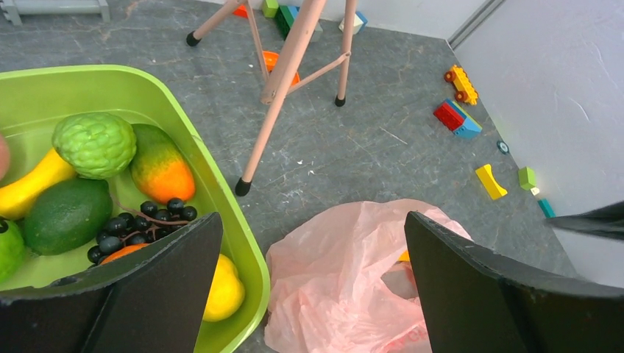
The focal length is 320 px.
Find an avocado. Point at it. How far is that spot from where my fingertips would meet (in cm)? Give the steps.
Where the fingertips would meet: at (312, 217), depth ≈ 14.9 cm
Avocado: at (68, 216), depth ≈ 30.7 cm
Ahead = object depth - fingertip depth = 30.7 - 14.9 = 15.8 cm
Right of the fingertips ≈ -24.0 cm
Down from the fingertips ≈ 1.9 cm
Distance = √(ahead² + right² + down²) = √(15.8² + (-24.0)² + 1.9²) = 28.8 cm
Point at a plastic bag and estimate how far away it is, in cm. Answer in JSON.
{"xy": [336, 309], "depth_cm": 31.0}
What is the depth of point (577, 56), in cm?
70.8
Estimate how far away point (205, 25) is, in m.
0.48
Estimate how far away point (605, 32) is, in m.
0.67
